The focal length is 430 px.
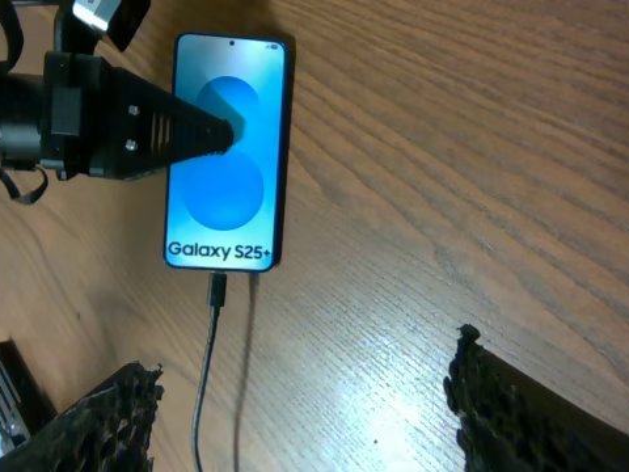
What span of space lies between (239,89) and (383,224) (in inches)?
5.15

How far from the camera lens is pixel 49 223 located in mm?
474

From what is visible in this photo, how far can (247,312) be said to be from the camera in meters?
0.309

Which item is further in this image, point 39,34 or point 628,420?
point 39,34

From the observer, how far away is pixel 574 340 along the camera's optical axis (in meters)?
0.203

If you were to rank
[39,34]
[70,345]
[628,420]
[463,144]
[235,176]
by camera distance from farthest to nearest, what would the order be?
[39,34] → [70,345] → [235,176] → [463,144] → [628,420]

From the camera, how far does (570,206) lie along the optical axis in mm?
205

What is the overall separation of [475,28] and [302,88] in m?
0.110

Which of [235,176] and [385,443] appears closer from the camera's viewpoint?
[385,443]

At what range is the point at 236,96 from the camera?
0.280m

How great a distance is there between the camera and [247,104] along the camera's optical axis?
280 mm

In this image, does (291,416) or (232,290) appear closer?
(291,416)

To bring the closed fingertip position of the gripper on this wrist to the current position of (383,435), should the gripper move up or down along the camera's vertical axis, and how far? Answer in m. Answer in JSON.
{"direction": "down", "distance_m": 0.082}

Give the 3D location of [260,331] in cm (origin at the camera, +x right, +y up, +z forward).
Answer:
(-3.9, -6.8, 30.2)

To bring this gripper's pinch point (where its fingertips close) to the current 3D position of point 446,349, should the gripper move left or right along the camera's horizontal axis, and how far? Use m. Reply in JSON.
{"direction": "right", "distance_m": 0.077}

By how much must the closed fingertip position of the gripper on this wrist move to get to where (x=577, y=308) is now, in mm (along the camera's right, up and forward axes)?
(127, 1, 108)

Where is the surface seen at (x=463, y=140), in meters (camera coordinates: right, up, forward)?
(0.079, 0.050, 0.231)

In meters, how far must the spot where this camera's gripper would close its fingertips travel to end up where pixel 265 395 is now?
0.220

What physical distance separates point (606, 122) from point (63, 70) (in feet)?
0.881

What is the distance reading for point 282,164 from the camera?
0.940ft

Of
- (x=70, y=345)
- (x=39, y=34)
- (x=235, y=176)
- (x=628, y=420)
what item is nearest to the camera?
(x=628, y=420)

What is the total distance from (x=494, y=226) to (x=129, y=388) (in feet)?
0.627

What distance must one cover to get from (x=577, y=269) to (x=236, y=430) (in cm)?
24.6

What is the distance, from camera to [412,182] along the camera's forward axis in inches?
9.65

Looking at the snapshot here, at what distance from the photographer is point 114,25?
25.1 centimetres

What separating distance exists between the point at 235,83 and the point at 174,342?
0.702ft

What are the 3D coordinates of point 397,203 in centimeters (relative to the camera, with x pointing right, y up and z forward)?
(4.8, 1.9, 24.9)
